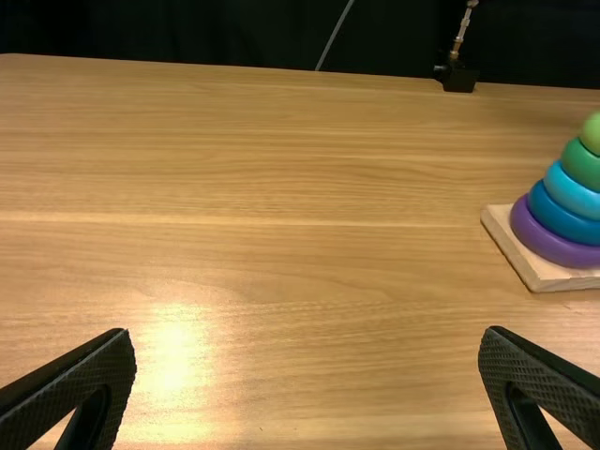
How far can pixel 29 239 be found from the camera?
0.908 ft

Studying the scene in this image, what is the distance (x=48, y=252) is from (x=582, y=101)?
0.732 meters

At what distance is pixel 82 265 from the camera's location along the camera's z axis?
0.263m

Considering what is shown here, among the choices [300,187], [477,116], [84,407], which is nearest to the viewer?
[84,407]

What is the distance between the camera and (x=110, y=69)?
1.704ft

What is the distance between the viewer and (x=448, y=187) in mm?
372

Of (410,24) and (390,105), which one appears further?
(410,24)

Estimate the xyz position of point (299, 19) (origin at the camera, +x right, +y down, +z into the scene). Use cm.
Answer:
(-0.6, -30.6, 54.7)

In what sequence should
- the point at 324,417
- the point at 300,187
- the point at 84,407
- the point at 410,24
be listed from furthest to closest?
1. the point at 410,24
2. the point at 300,187
3. the point at 324,417
4. the point at 84,407

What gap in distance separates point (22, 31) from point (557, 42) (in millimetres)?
833

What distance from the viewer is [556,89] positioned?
60.2 cm

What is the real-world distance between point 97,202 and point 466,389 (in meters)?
0.314

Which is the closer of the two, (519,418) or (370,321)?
(519,418)

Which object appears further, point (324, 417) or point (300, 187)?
point (300, 187)

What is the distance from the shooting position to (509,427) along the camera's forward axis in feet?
0.234

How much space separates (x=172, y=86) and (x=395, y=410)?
0.470 m

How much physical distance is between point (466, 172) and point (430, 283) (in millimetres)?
176

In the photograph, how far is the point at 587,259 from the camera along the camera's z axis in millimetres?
263

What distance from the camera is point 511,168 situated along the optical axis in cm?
40.8

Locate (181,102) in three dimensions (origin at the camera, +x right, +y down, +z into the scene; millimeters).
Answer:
(-154, -153, 462)

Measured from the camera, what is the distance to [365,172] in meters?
0.379

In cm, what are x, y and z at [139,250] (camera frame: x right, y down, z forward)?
(-12.5, 2.1, 27.7)

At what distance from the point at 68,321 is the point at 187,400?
3.81 inches
